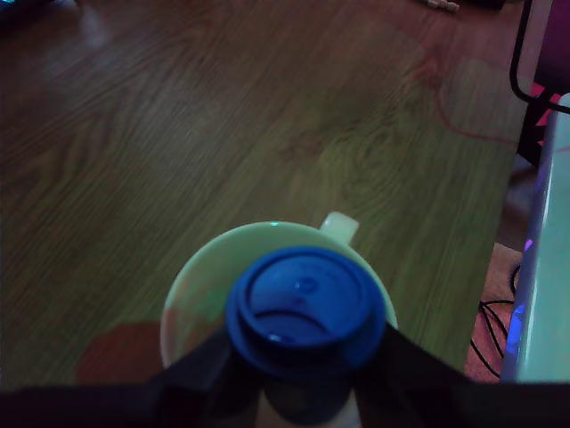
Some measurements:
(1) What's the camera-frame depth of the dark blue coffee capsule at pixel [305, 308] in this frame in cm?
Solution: 8.6 cm
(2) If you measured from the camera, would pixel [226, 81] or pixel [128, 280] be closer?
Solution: Pixel [128, 280]
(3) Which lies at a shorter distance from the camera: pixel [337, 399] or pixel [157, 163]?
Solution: Pixel [337, 399]
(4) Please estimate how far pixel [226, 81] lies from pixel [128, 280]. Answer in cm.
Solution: 18.0 cm
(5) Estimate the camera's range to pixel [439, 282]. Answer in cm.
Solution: 24.0 cm
